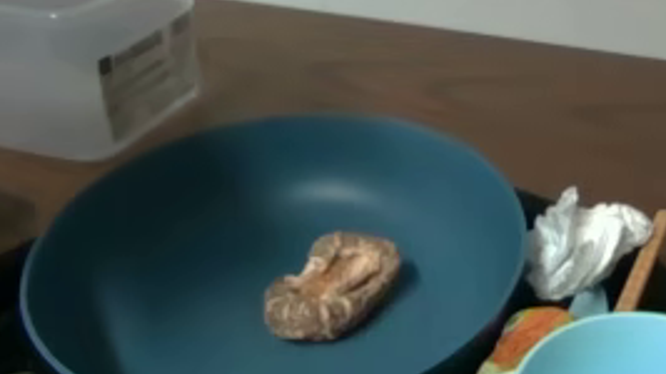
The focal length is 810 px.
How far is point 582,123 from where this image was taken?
507 mm

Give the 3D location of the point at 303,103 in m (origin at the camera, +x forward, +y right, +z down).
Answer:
(0.560, -0.018, -0.057)

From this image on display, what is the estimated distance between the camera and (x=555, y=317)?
0.285 meters

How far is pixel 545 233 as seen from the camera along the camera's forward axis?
1.088 ft

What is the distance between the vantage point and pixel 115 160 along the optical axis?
0.510 m

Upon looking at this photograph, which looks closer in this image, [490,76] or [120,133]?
[120,133]

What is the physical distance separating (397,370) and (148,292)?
0.124 metres

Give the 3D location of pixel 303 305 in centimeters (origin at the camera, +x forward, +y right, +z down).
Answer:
(34.3, -1.1, 4.8)

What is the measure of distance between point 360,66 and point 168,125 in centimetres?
14.8

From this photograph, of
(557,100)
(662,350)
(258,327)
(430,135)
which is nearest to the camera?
(662,350)

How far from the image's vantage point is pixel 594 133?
0.497m

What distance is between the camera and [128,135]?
0.518m

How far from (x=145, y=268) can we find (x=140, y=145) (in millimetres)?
150

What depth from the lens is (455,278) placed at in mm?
361

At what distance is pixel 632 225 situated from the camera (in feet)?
1.100

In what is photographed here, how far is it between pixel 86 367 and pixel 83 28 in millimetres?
206

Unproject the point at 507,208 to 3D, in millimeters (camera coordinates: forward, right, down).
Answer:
(347, 76, 9)

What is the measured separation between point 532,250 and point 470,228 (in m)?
0.048

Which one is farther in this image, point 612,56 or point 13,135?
point 612,56

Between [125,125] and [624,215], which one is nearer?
[624,215]

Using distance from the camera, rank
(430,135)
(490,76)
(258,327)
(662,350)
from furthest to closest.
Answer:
(490,76)
(430,135)
(258,327)
(662,350)

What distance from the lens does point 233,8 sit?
72.8cm

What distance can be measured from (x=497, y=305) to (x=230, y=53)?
407mm
